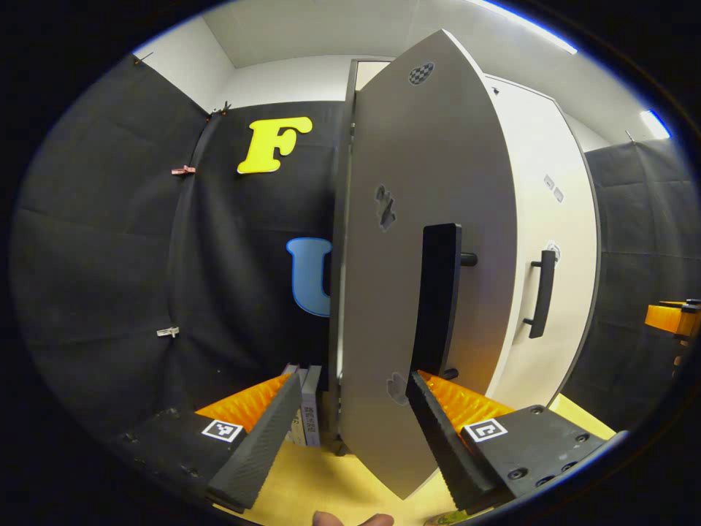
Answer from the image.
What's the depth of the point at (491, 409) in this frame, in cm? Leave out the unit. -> 7.6
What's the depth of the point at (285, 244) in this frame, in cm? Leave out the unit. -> 81.1
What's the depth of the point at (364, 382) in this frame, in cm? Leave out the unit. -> 29.9
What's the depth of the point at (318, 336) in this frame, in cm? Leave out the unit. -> 82.2
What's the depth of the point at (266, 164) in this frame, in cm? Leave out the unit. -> 79.5
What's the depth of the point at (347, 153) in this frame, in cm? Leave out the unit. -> 33.9
